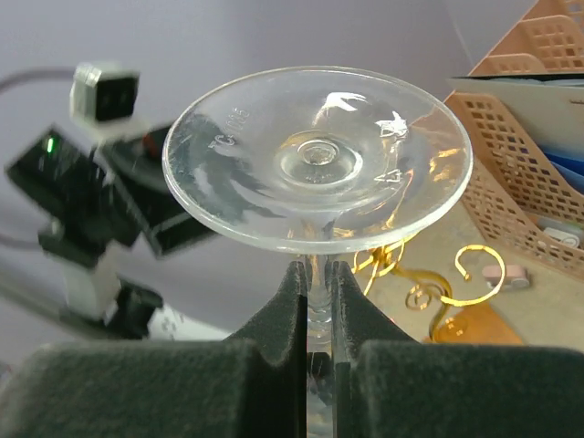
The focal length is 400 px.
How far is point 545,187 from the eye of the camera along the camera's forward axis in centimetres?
57.6

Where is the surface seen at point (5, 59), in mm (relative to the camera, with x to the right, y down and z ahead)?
(-453, -253, 669)

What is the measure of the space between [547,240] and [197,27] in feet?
2.23

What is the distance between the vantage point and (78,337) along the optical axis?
2.675ft

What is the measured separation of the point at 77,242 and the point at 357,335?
0.42 m

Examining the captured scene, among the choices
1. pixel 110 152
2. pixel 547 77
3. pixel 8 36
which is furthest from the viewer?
pixel 8 36

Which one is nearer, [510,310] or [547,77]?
[547,77]

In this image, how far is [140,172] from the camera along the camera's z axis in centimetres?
31.0

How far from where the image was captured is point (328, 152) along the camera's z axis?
3.94 inches

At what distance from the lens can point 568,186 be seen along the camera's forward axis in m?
0.53

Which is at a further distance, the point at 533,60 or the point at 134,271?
the point at 134,271

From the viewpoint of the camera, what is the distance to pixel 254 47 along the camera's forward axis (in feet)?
2.53

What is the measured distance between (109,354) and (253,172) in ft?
0.22

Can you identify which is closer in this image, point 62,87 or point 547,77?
point 547,77

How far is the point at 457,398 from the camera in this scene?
0.03 meters

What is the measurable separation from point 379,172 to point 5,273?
890mm

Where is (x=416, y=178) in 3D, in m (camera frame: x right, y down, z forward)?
(0.029, -0.010, 0.092)

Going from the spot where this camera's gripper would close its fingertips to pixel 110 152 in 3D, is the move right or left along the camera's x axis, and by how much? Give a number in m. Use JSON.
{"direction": "left", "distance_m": 0.149}

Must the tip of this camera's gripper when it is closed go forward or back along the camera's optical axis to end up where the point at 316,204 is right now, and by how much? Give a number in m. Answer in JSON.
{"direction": "back", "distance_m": 0.058}

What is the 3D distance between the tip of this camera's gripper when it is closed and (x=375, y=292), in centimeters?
68.4

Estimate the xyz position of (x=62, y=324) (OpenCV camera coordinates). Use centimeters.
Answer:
(-46.5, 21.5, 83.7)

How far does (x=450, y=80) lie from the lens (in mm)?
552

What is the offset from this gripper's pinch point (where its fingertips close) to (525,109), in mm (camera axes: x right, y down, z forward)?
(286, -158, 332)

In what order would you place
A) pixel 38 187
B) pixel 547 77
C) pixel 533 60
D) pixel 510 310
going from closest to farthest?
pixel 38 187 < pixel 547 77 < pixel 533 60 < pixel 510 310

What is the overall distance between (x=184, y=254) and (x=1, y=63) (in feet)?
1.46

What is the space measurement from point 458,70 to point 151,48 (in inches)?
26.94

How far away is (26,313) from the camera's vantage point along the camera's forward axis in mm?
810
